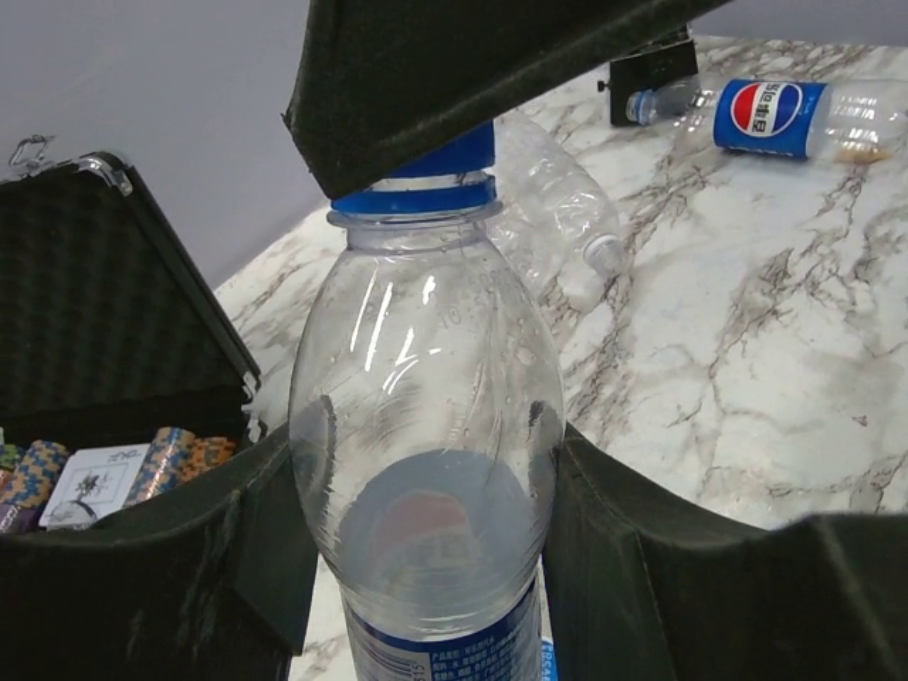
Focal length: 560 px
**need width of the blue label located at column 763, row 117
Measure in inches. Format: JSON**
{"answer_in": 2.9}

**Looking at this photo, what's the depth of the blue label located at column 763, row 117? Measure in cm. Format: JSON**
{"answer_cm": 46.1}

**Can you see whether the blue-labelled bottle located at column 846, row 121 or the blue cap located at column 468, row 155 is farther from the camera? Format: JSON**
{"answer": "blue-labelled bottle"}

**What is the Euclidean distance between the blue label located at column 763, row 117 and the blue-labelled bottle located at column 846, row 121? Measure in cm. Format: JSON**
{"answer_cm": 6.1}

